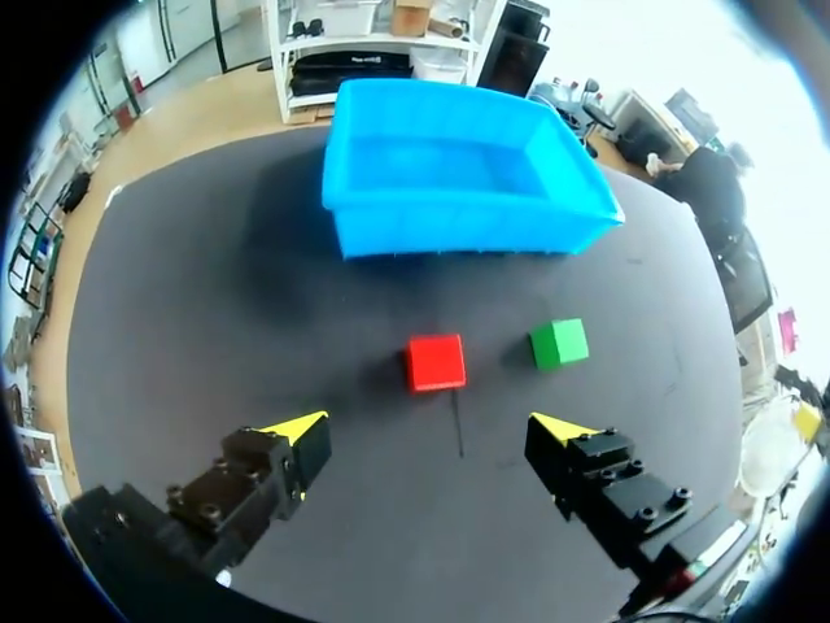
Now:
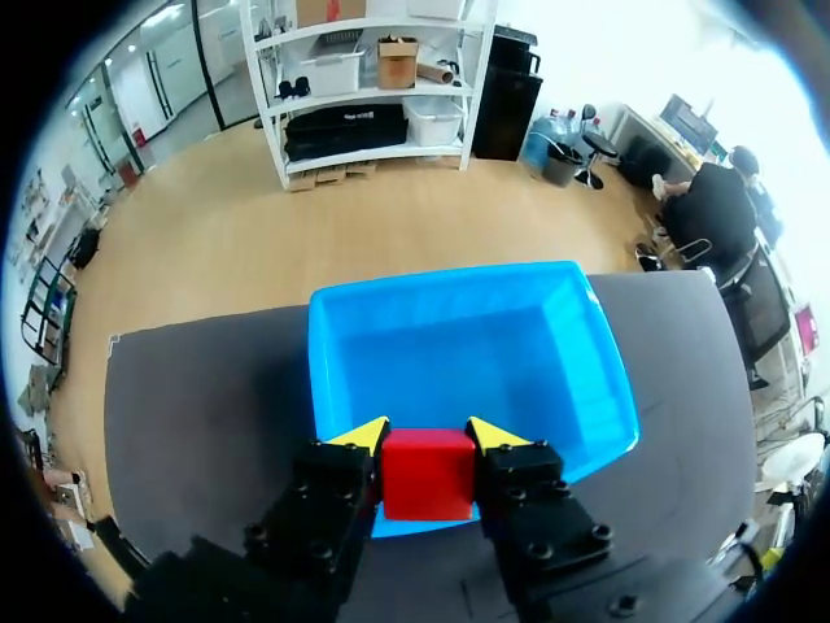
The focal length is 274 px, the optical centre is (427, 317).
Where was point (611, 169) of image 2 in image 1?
[608, 144]
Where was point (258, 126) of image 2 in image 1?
[262, 68]
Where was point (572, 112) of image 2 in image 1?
[575, 83]
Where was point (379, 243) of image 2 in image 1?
hidden
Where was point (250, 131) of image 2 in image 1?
[253, 74]
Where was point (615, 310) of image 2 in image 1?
hidden
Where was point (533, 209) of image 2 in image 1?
hidden
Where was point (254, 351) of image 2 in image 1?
[267, 157]
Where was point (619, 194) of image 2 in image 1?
[613, 164]
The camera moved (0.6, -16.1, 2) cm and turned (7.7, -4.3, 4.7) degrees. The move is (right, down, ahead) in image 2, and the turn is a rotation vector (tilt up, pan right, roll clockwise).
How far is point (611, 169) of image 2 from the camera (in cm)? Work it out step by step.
In image 1: (608, 144)
Lens distortion: too large to triangulate
Depth ≈ 186.6 cm
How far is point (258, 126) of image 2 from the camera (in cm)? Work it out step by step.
In image 1: (262, 68)
Lens distortion: too large to triangulate
Depth ≈ 180.6 cm
